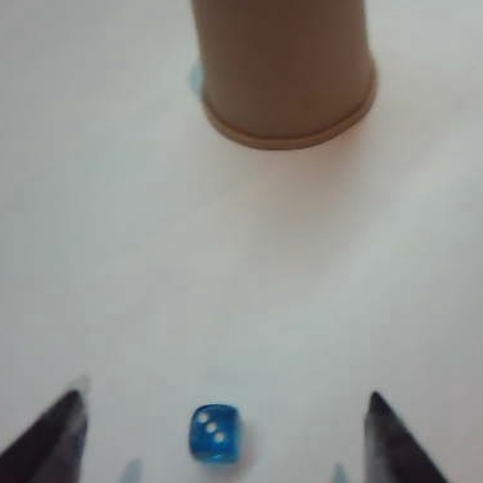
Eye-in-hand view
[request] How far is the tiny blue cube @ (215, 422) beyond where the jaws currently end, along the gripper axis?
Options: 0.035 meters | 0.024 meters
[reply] 0.035 meters
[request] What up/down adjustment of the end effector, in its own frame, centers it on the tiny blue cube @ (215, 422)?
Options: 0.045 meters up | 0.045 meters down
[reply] 0.045 meters down
